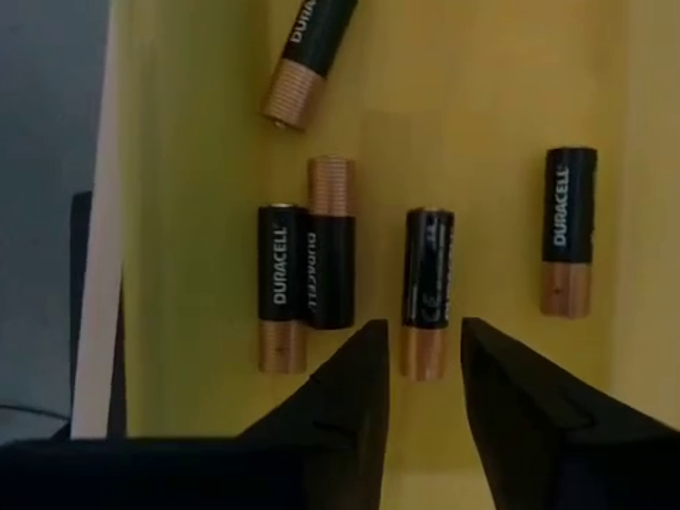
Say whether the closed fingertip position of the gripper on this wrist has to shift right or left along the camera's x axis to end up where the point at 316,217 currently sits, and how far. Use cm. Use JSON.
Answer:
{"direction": "left", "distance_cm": 2.7}

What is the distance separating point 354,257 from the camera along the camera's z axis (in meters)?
0.14

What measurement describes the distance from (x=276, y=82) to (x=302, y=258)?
48mm

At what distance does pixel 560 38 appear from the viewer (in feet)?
0.42

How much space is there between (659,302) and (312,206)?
0.359 ft

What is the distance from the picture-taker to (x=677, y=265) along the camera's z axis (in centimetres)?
13.0

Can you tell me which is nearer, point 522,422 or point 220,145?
point 522,422

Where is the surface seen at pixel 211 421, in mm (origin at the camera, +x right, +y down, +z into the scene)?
(-32, 42, 118)

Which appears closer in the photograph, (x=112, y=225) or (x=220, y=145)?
(x=220, y=145)

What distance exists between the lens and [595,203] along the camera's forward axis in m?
0.13

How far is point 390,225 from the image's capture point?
0.450ft

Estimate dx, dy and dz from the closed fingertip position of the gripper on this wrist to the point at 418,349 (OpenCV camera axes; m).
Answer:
(0.002, 0.007, 0.021)

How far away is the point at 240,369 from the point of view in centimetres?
13.2

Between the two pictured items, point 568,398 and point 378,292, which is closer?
point 568,398

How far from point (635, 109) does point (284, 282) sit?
0.11 m

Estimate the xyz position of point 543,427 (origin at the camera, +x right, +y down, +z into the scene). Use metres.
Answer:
(0.028, 0.024, 0.061)

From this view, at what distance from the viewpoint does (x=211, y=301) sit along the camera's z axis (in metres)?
0.12

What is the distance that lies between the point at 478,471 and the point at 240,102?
13.2 cm

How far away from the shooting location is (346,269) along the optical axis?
13.0 cm

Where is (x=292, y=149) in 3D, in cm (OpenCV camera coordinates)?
(-1.4, -3.1, 13.7)

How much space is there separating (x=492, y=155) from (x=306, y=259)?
2.46 inches

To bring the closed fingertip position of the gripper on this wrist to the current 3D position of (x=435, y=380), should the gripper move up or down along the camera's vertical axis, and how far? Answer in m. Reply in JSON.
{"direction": "down", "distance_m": 0.019}

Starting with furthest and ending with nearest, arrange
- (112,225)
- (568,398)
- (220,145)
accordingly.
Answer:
1. (112,225)
2. (220,145)
3. (568,398)

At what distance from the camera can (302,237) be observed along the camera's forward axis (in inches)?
5.05

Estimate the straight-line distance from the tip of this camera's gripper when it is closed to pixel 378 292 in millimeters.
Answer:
34

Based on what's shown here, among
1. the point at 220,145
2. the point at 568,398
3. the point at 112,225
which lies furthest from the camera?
the point at 112,225

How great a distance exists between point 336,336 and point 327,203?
0.04m
